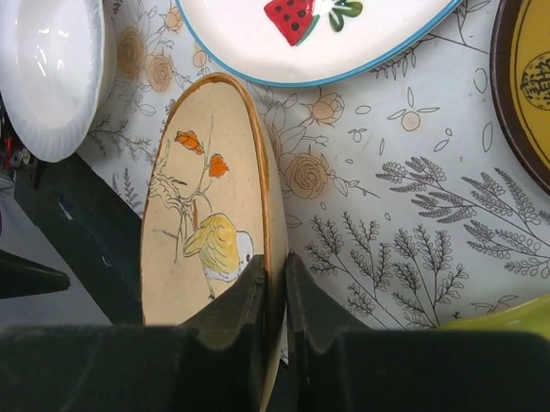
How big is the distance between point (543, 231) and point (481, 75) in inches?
2.85

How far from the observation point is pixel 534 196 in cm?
15.4

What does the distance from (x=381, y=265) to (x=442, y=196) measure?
4.8 centimetres

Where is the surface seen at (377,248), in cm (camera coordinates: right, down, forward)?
(5.5, 2.3, 19.7)

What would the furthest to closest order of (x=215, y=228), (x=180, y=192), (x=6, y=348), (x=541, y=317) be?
(x=180, y=192) → (x=215, y=228) → (x=541, y=317) → (x=6, y=348)

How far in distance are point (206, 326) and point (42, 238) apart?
435 mm

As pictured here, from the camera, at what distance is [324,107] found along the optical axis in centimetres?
20.6

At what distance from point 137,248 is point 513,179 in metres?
0.28

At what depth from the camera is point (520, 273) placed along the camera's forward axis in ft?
0.52

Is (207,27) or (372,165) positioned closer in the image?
(372,165)

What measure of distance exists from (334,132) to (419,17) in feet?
0.22

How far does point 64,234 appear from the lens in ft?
1.30

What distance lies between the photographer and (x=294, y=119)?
0.713 ft

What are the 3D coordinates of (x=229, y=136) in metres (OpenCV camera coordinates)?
(-0.026, -0.039, 0.212)

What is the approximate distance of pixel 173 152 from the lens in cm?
25.4

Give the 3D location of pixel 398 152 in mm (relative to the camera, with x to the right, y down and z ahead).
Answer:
(62, -27, 185)

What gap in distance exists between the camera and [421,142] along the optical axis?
17.8 centimetres

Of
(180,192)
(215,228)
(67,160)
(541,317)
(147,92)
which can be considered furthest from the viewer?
(67,160)

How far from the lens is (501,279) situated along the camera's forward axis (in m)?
0.16

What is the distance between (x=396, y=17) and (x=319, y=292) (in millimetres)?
136

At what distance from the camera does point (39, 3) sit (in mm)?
326

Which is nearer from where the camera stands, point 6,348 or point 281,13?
point 6,348
